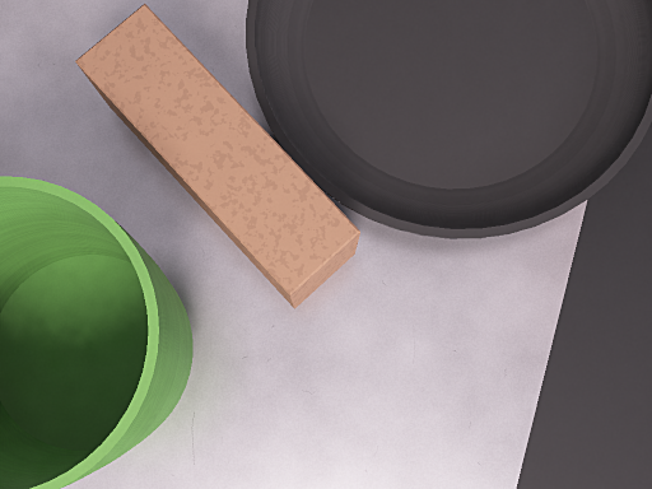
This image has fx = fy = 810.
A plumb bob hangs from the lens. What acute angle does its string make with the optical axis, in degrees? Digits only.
10
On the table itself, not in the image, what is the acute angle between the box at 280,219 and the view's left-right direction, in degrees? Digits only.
47
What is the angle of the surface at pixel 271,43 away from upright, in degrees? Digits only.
57
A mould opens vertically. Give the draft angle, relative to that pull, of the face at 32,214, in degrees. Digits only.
3
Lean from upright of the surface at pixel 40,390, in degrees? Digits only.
90
